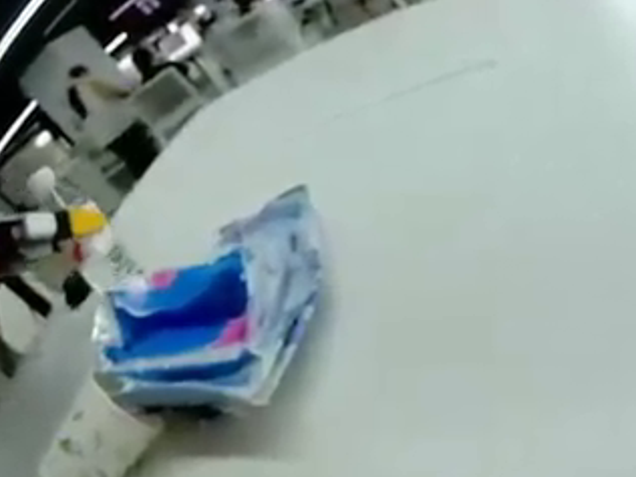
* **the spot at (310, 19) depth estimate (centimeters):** 287.4
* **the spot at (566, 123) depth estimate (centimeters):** 30.1
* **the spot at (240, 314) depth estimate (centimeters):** 25.8
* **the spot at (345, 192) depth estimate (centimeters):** 37.9
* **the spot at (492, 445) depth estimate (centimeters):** 15.6
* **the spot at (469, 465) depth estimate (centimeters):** 15.3
